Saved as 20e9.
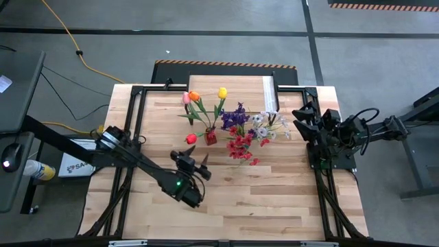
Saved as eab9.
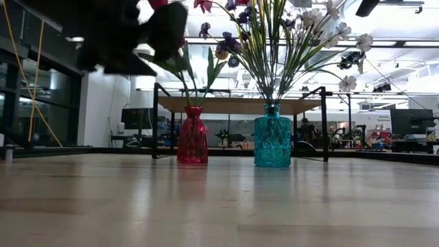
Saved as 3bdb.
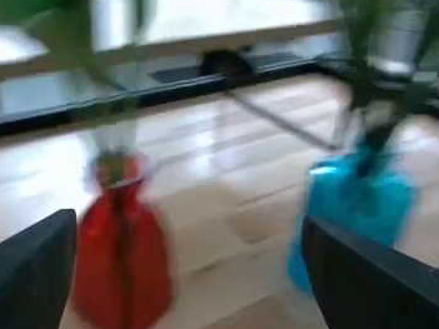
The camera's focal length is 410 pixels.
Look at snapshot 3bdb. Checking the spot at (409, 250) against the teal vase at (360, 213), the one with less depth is the teal vase at (360, 213).
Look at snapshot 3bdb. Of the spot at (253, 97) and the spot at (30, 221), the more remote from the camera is the spot at (253, 97).
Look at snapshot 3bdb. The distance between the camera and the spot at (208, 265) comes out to 311 mm.
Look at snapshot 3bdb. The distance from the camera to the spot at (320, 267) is 102 mm.
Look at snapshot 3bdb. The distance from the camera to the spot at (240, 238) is 342 mm.
